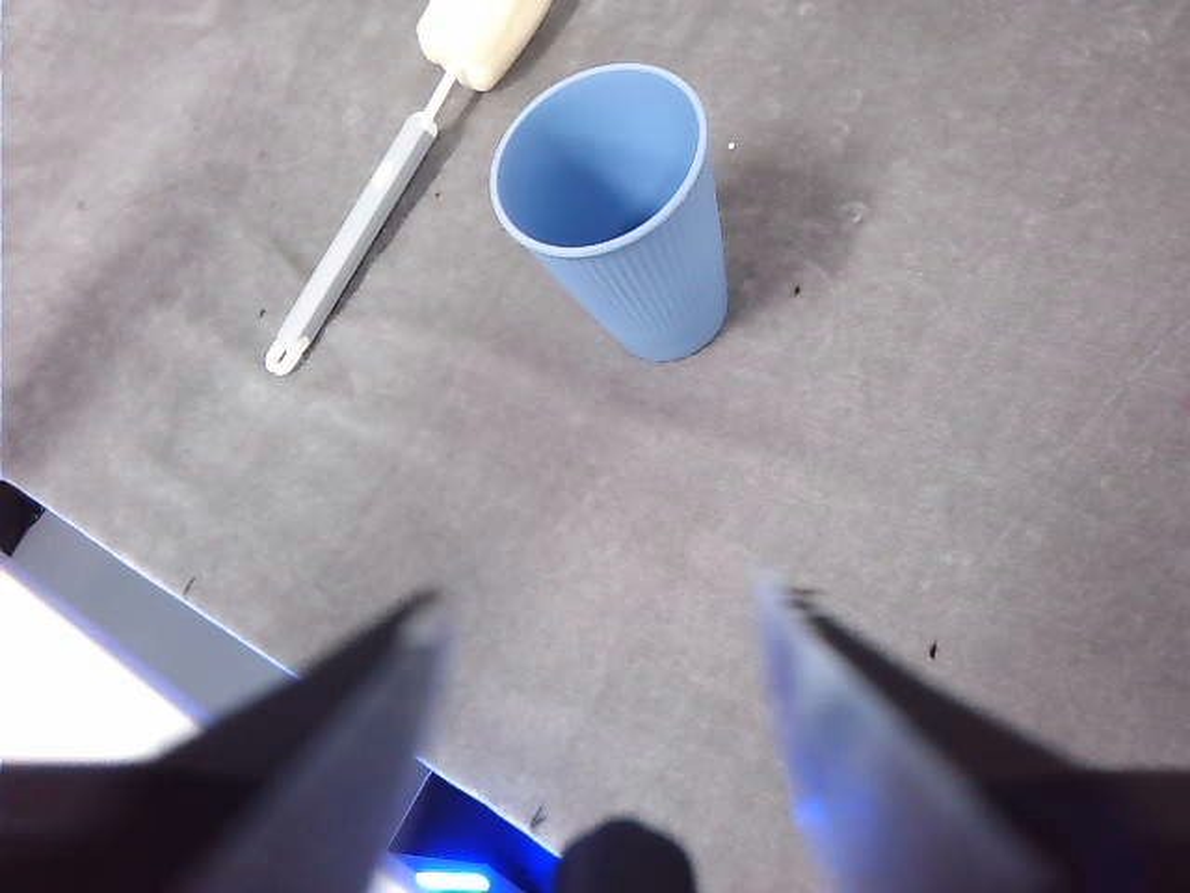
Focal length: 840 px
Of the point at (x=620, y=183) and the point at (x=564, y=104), the point at (x=564, y=104) is higher.
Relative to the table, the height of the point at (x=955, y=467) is 0 centimetres.
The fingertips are 20 centimetres off the table.
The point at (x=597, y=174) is 6 centimetres above the table.
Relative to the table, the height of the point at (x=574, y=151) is 8 centimetres.
